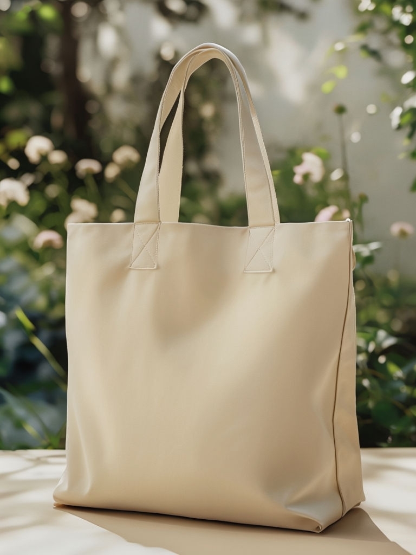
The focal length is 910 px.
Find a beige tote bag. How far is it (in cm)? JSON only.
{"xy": [210, 350], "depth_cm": 116.1}
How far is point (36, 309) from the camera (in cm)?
182.8
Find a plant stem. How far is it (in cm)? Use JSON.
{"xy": [345, 165], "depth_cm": 179.3}
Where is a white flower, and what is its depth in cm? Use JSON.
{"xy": [309, 168], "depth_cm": 173.3}
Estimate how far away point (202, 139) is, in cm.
183.2
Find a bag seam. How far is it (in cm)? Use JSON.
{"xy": [337, 379], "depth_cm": 114.3}
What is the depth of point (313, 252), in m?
1.140
